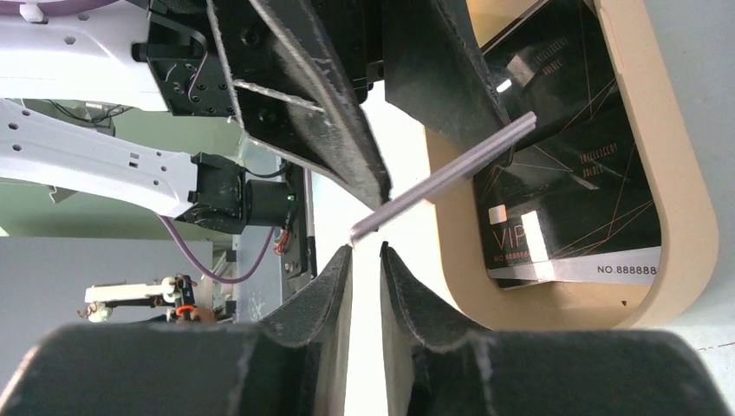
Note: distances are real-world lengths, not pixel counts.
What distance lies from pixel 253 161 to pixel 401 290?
0.750 metres

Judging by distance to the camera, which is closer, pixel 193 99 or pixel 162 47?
pixel 162 47

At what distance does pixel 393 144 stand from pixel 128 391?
297mm

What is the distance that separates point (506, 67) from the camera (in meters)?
0.165

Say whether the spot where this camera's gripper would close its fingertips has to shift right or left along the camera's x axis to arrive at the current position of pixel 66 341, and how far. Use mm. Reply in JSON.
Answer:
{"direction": "left", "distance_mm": 25}

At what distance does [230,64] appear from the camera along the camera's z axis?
0.425 ft

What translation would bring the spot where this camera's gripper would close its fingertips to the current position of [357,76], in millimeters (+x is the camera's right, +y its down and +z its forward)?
(-4, -72, 7)

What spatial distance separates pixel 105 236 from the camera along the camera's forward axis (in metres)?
1.958

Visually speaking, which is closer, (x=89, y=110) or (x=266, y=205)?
(x=266, y=205)

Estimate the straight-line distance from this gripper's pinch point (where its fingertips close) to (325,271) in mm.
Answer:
42

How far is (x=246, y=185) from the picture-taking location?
0.489 metres

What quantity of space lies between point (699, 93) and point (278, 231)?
1.794 ft

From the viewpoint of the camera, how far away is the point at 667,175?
0.362ft

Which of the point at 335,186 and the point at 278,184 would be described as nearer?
the point at 335,186

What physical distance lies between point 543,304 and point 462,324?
12.2 cm

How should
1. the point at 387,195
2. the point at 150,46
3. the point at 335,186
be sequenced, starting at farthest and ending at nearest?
the point at 335,186 > the point at 150,46 > the point at 387,195

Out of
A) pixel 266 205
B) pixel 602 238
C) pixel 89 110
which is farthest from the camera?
pixel 89 110

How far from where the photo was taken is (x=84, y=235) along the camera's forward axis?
6.265ft

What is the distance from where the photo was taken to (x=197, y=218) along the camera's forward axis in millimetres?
439

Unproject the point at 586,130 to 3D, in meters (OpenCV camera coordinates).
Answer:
(0.087, -0.031, 0.150)

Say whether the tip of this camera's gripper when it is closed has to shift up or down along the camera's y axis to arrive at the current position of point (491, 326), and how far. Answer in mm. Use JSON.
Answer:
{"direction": "down", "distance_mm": 35}

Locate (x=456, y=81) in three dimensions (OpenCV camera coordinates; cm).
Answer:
(2.9, -4.3, 12.5)

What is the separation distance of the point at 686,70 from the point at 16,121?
17.97 inches

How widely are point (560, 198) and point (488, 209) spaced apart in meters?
0.040

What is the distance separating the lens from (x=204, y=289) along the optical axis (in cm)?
111.0

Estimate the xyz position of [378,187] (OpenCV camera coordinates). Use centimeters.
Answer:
(0.2, -0.6, 10.9)

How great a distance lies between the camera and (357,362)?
1.150ft
